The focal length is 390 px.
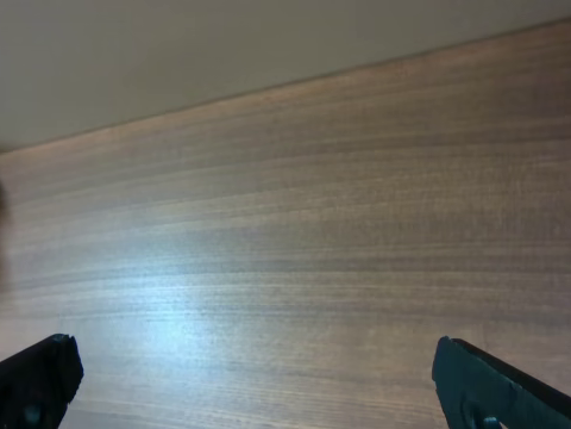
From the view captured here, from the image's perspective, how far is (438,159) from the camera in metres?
0.39

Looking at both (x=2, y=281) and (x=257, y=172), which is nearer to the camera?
(x=257, y=172)

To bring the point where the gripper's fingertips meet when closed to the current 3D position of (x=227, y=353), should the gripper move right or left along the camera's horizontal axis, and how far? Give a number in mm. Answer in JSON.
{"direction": "left", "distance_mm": 53}

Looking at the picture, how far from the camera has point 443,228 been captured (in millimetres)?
370

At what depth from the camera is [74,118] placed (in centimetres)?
54.2

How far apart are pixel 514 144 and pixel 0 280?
0.68 m

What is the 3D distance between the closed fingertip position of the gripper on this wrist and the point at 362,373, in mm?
289

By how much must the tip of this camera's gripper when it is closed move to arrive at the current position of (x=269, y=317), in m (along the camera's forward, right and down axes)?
(0.300, -0.010, 0.070)

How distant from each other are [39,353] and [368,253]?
336 mm

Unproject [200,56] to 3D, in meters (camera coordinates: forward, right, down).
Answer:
(0.425, -0.096, -0.177)

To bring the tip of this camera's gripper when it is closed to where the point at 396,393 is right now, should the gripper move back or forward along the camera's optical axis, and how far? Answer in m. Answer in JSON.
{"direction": "forward", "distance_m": 0.244}

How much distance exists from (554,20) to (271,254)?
0.36 m

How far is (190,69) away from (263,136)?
11.5cm

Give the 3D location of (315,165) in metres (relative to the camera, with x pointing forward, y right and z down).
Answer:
(0.433, 0.033, -0.055)

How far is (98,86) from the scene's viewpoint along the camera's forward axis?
0.47 m

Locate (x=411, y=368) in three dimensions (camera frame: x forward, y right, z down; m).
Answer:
(0.341, 0.108, 0.133)

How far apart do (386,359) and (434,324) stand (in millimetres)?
52

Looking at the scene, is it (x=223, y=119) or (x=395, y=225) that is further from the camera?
(x=223, y=119)

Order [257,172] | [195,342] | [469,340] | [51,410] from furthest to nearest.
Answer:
1. [257,172]
2. [195,342]
3. [469,340]
4. [51,410]

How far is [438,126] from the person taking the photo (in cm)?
40.2

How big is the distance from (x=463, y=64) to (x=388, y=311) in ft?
0.87

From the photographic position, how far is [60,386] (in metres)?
0.08

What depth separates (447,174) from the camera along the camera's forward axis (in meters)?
0.38

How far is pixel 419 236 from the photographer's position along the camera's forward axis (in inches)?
14.74

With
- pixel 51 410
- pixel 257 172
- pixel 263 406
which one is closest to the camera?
pixel 51 410

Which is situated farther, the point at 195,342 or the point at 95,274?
the point at 95,274

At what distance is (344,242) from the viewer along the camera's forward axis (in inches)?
15.56
